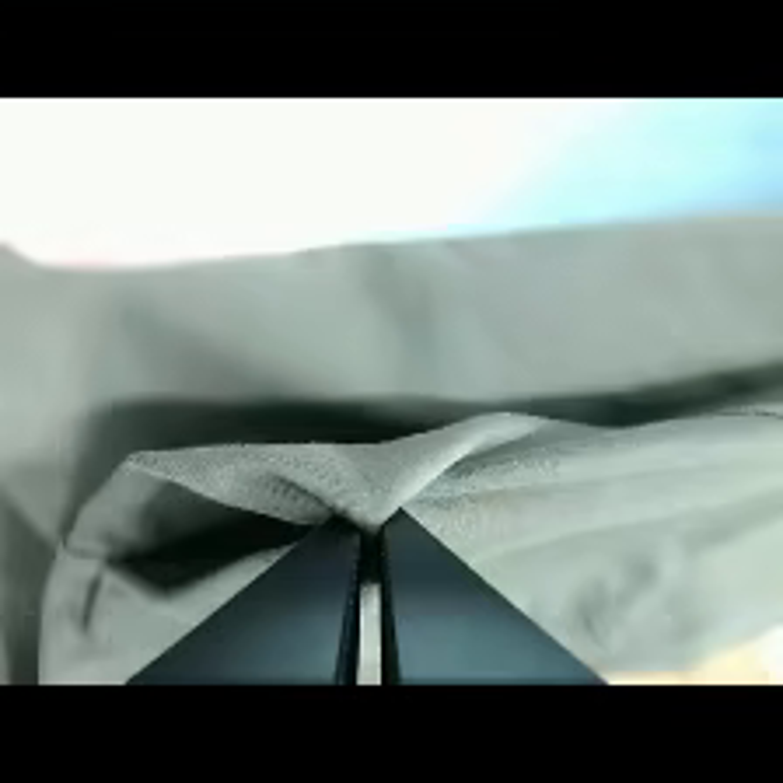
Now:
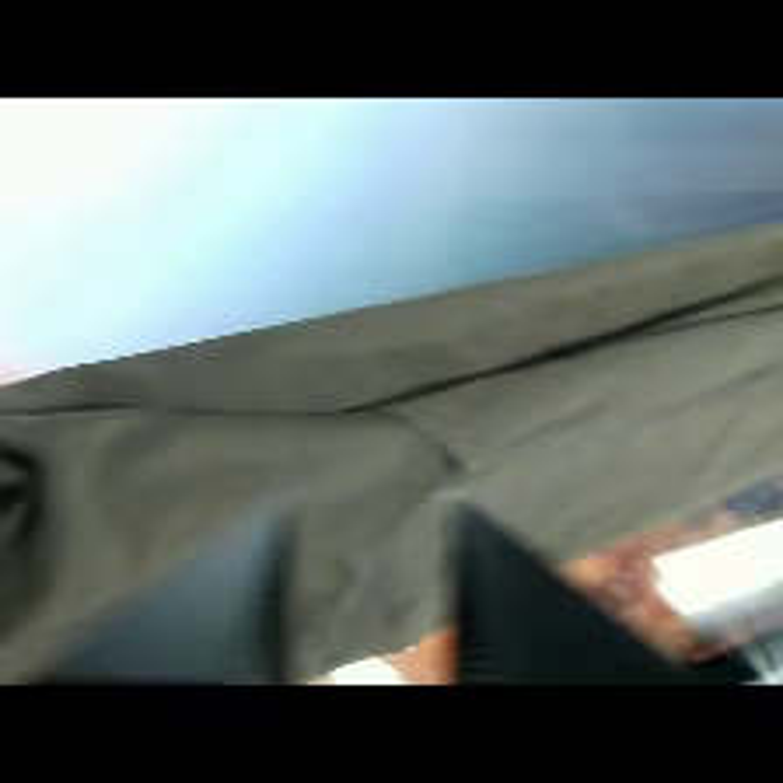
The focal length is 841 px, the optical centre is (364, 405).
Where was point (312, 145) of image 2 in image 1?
out of view
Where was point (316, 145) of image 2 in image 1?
out of view
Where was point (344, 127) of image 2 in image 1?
out of view
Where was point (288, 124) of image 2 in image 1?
out of view
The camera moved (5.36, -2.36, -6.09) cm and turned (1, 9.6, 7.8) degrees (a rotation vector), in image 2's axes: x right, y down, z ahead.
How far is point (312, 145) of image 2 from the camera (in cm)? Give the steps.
Same point in image 1: out of view, so can't triangulate
Estimated depth ~ 29.8 cm
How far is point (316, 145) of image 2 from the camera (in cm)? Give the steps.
Same point in image 1: out of view, so can't triangulate
Estimated depth ~ 29.8 cm
